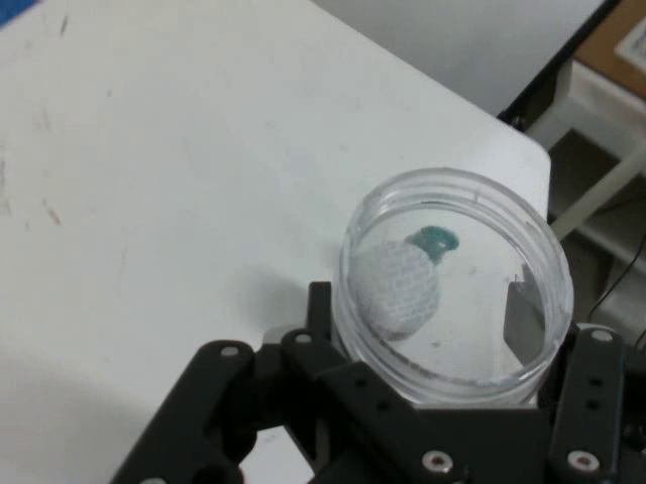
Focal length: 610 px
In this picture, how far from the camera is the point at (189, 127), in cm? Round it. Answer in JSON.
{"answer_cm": 59}
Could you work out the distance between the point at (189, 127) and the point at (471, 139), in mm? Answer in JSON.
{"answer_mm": 368}
